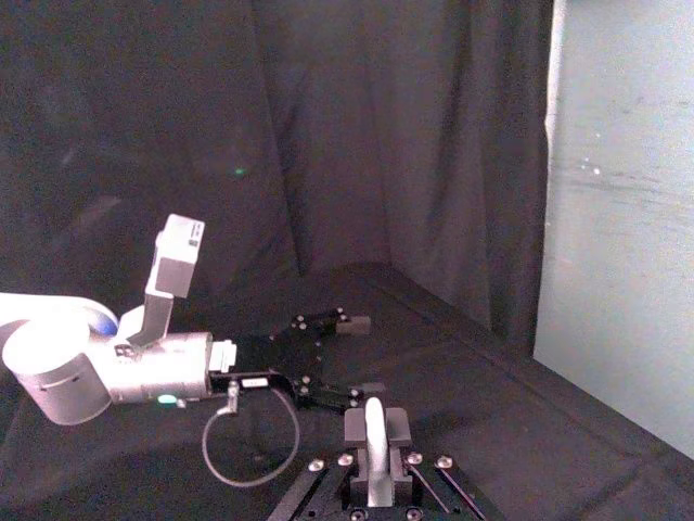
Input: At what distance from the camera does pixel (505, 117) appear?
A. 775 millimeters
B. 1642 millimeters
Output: A
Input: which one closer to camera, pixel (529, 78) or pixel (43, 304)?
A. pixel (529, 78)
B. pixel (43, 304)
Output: B
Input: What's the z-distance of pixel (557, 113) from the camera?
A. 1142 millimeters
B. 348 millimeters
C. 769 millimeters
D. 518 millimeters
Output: C
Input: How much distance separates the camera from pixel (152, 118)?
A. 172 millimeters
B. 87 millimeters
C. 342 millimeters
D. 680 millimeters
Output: D
